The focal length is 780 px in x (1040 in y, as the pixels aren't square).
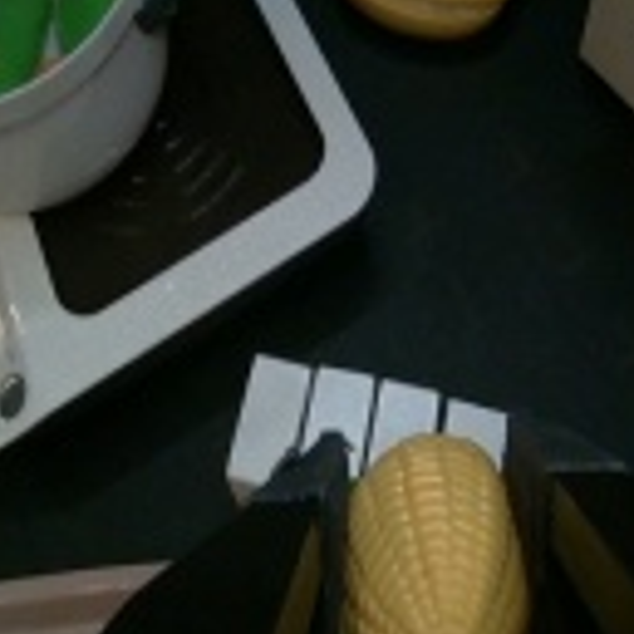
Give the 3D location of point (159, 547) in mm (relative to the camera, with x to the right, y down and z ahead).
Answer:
(-55, 61, 275)

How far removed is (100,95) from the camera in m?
0.275

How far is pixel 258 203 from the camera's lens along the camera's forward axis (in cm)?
29.1

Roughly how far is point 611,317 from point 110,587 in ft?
0.650

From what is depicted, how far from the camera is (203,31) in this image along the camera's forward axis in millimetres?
328

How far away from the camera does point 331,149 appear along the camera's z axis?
0.979 feet

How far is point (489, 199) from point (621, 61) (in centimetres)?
7.1

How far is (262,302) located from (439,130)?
97 millimetres

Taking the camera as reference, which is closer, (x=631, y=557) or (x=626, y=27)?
(x=631, y=557)

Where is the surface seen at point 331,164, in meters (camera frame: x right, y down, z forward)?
(0.006, -0.043, 0.295)

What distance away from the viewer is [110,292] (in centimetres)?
28.1

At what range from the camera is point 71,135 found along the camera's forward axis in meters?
0.275

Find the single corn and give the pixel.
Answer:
(430, 572)

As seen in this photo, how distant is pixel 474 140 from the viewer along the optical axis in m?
0.333

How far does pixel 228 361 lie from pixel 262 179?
0.176 ft

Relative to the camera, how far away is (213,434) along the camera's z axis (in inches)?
11.46

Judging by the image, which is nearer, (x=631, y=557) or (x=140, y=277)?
(x=631, y=557)

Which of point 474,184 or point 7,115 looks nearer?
point 7,115
